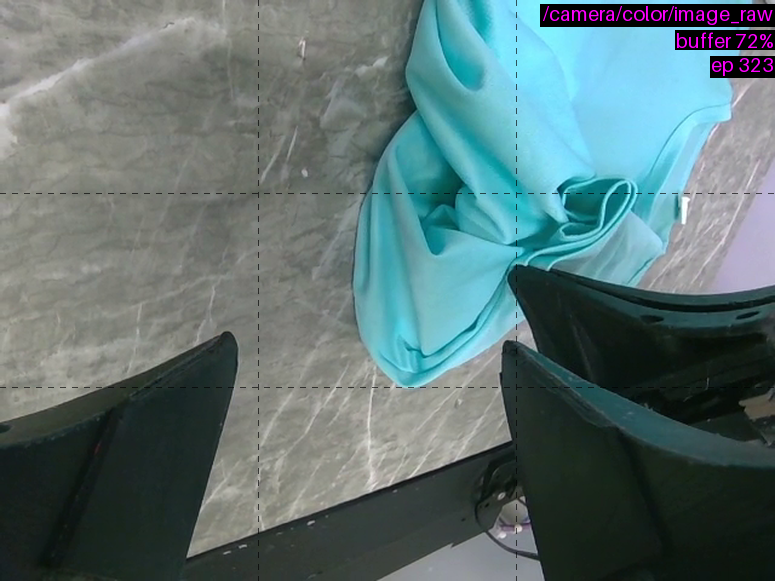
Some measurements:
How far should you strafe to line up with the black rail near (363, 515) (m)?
left: 0.013 metres
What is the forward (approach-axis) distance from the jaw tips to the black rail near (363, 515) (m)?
0.026 metres
